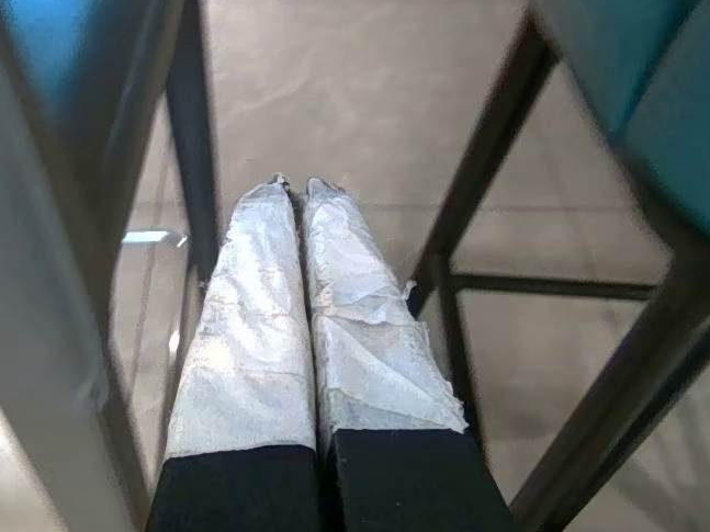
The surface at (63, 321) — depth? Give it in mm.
That's 210 millimeters.
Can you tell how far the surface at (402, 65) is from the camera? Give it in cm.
It's roughly 134.7 centimeters from the lens.
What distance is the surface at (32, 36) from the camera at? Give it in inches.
That's 12.6 inches.
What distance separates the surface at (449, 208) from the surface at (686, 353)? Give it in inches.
~14.6 inches
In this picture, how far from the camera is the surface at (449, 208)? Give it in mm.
It's 739 millimeters away.
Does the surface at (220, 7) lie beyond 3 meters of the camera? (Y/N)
N
